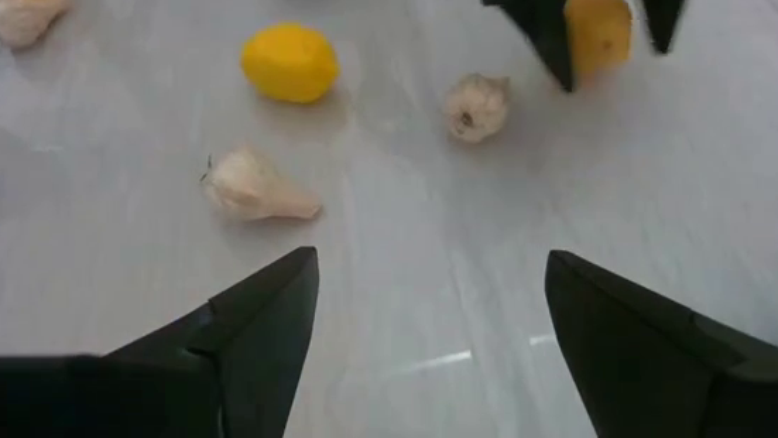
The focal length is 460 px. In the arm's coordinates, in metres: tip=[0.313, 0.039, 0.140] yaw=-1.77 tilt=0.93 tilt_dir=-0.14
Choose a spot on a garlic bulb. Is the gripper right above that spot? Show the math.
Garlic bulb: pixel (16, 16)
Spot straight below the gripper: (439, 378)
Error right in the image ≈ -0.299 m
Error up in the image ≈ 0.245 m
Image right, in the arm's axes = (cos(yaw), sin(yaw)) = (cos(-1.77), sin(-1.77)) = (-0.198, -0.980)
Image up, in the arm's axes = (-sin(yaw), cos(yaw)) = (0.980, -0.198)
Move = error right * image right + error up * image up = -0.299 * (-0.198, -0.980) + 0.245 * (0.980, -0.198) = (0.299, 0.245) m
Target = tip + move = (0.313, 0.039) + (0.299, 0.245) = (0.612, 0.284) m
Length of the move = sqrt(0.299^2 + 0.245^2) = 0.387 m
Lined up (within 0.02 m)? 0.387 >= 0.02, so no
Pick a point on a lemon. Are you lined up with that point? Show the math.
Lemon: pixel (288, 62)
Spot straight below the gripper: (439, 378)
Error right in the image ≈ -0.086 m
Error up in the image ≈ 0.180 m
Image right, in the arm's axes = (cos(yaw), sin(yaw)) = (cos(-1.77), sin(-1.77)) = (-0.198, -0.980)
Image up, in the arm's axes = (-sin(yaw), cos(yaw)) = (0.980, -0.198)
Move = error right * image right + error up * image up = -0.086 * (-0.198, -0.980) + 0.180 * (0.980, -0.198) = (0.193, 0.049) m
Target = tip + move = (0.313, 0.039) + (0.193, 0.049) = (0.506, 0.088) m
Length of the move = sqrt(0.193^2 + 0.049^2) = 0.199 m
Lined up (within 0.02 m)? 0.199 >= 0.02, so no
